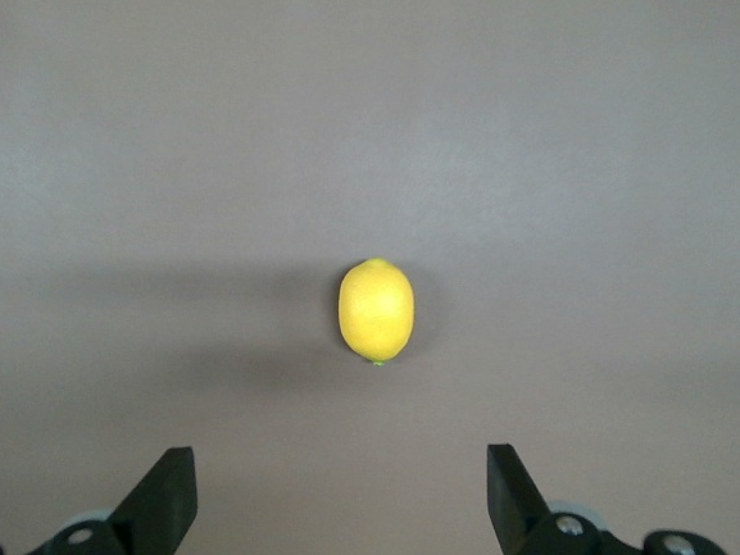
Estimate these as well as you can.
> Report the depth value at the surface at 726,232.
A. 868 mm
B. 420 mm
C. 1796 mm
B
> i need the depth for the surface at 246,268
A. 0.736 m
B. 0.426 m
B
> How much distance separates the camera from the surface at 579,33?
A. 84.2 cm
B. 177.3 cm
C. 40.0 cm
C
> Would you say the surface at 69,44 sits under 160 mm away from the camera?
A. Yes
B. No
B
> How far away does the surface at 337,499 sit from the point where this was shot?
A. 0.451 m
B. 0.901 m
A
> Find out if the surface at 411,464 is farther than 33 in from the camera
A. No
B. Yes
A
